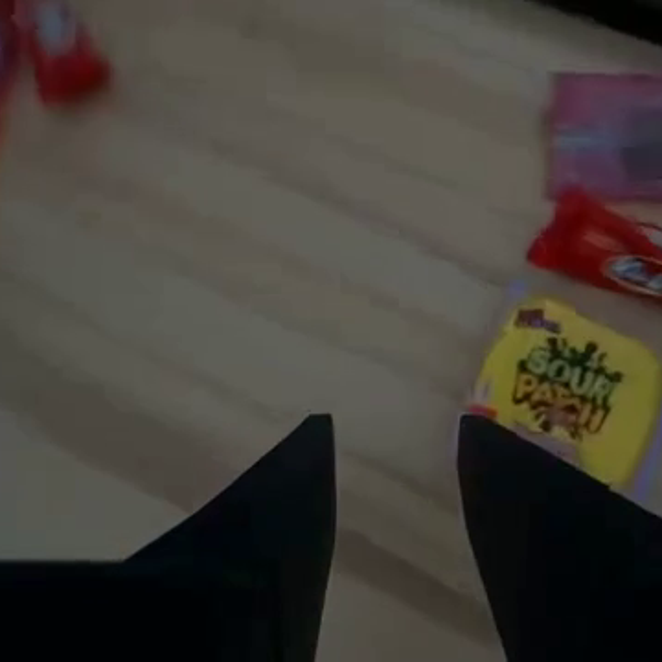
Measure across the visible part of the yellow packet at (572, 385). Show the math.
Real span ≈ 6.9 cm
Endpoints: (493, 343), (655, 430)
Span in pixels = √((655 - 493)² + (430 - 343)²) = 184 px
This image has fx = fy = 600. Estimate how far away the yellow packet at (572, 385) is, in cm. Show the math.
Distance from the camera = focal length · real span / span in pixels = 600 · 6.9 / 184 = 22.5 cm
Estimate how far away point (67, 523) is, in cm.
24.6
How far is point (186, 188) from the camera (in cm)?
27.3
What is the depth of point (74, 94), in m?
0.28
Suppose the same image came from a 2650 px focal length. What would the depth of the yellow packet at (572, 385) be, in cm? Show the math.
Distance from the camera = focal length · real span / span in pixels = 2650 · 6.9 / 184 = 99.4 cm
